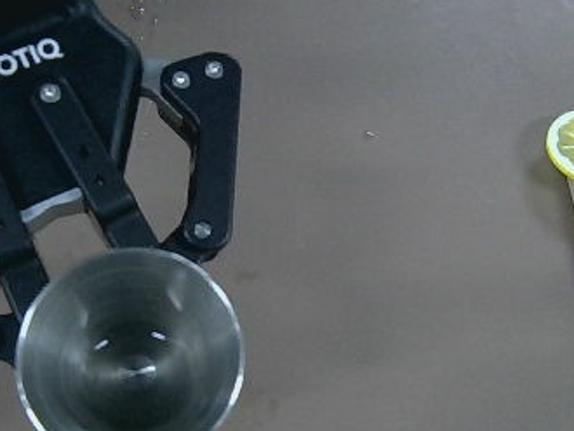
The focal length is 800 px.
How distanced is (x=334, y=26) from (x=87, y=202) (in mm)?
376

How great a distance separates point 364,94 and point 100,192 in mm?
343

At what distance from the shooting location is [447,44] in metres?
0.565

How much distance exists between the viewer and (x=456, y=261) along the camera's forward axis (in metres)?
0.482

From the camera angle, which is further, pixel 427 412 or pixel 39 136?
pixel 427 412

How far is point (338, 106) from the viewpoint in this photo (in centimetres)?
52.7

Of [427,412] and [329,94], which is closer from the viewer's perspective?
[427,412]

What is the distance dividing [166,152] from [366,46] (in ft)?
0.527

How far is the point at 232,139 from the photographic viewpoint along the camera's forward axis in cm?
22.8

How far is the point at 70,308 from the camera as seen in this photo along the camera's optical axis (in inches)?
6.96

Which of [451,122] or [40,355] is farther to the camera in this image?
[451,122]

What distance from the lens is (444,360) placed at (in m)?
0.450

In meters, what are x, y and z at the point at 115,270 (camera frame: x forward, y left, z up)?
(0.176, 0.037, -0.012)

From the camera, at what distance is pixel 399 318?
45.9 cm

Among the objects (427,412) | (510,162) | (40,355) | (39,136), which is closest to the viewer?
(40,355)

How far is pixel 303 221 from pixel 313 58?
125mm

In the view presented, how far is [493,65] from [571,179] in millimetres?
103

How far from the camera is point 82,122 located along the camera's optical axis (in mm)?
218

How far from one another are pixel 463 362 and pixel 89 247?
22.2cm

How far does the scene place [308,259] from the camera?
1.543 feet

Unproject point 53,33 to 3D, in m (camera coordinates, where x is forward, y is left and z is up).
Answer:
(0.226, 0.064, 0.050)

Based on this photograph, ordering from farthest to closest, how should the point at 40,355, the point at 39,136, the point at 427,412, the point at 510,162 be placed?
1. the point at 510,162
2. the point at 427,412
3. the point at 39,136
4. the point at 40,355

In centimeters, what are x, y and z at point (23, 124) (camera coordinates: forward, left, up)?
(22.0, 7.0, 2.4)
